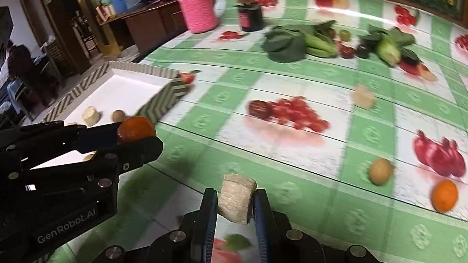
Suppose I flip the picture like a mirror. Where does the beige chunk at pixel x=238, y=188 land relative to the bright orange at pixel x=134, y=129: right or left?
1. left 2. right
1. left
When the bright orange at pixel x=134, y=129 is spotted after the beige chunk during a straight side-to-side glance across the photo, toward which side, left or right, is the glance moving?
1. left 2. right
1. left
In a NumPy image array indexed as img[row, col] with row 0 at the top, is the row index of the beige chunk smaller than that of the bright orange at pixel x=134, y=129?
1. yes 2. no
2. no
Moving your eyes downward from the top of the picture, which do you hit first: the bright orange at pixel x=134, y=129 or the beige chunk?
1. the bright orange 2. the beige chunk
1. the bright orange
